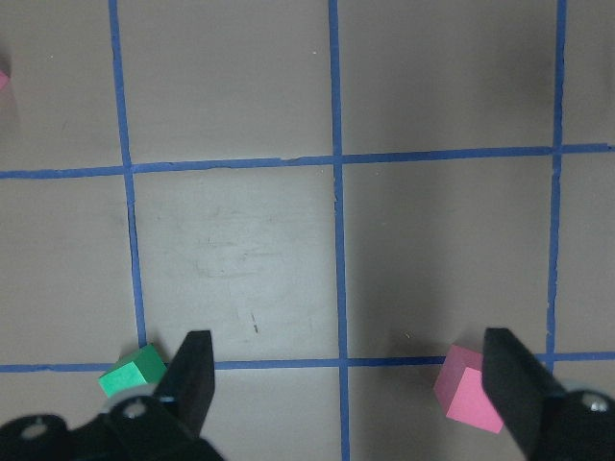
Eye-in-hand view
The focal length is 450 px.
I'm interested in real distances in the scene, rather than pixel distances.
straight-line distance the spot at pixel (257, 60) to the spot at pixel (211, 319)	29.7 centimetres.
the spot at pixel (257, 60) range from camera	48.5 centimetres.
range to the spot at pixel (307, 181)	50.2 centimetres.
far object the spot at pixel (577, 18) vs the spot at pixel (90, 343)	The spot at pixel (90, 343).
